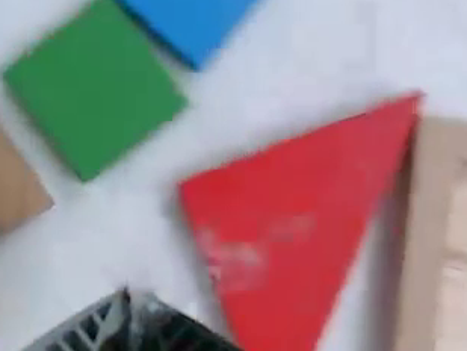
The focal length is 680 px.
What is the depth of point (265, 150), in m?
0.173
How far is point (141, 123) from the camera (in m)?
0.172
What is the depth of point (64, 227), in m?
0.175
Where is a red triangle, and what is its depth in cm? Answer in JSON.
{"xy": [293, 226], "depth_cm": 17.3}
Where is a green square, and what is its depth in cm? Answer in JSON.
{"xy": [94, 85], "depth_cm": 17.1}
